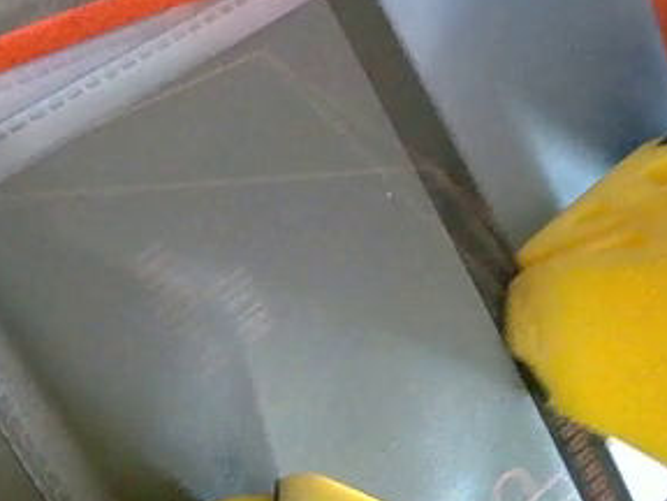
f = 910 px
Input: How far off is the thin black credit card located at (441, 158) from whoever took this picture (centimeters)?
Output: 11.3 centimeters
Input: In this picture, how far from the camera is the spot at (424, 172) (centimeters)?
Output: 11.1 centimeters
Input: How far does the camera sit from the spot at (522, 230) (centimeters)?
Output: 12.1 centimeters
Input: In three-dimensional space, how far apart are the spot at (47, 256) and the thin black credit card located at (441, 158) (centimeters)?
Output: 5.1 centimeters
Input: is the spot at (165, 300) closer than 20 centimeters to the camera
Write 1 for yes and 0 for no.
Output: 1
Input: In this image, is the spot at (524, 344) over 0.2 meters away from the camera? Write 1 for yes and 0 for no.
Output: 0
